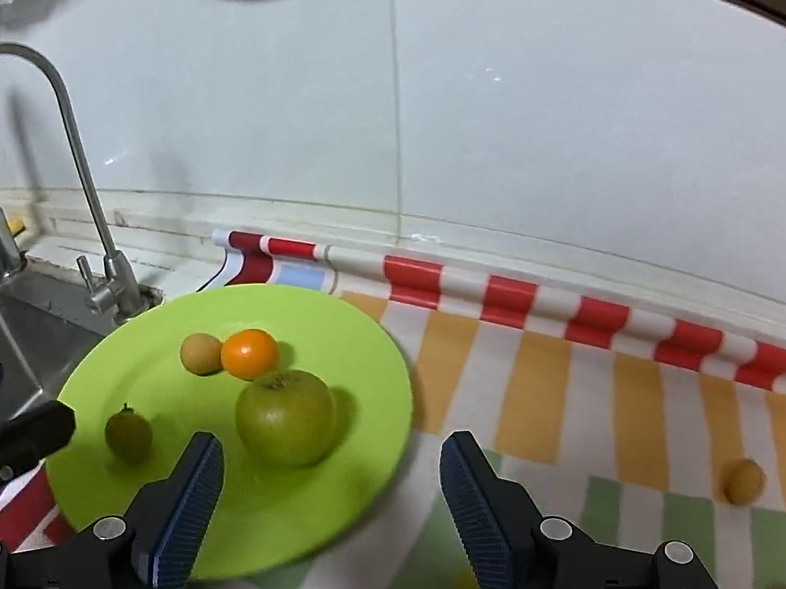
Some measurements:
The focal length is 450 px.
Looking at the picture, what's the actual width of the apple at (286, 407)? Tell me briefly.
About 2 inches.
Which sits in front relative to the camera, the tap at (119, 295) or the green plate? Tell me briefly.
The green plate sits closer.
